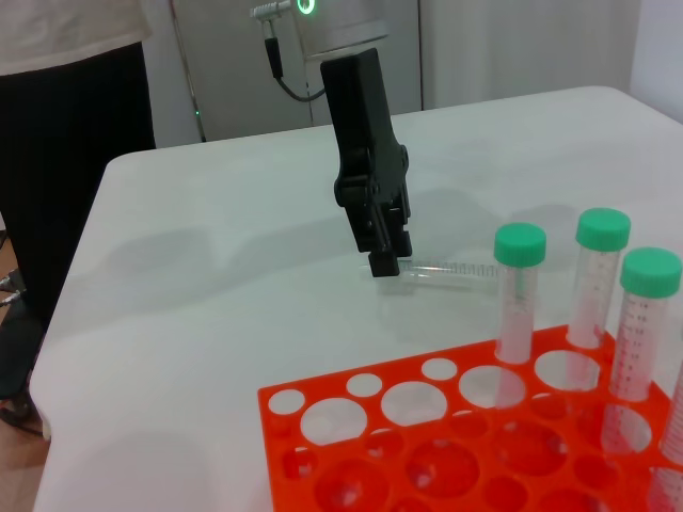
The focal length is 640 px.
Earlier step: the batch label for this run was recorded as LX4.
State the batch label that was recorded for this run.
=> LX4
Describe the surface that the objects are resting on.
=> They are on a smooth white table with rounded corners.
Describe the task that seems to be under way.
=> A robot arm seems to be picking up a clear tube lying on the table, perhaps to place it in the rack.
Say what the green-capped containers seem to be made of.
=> Clear plastic
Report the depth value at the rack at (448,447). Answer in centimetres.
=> 27.4
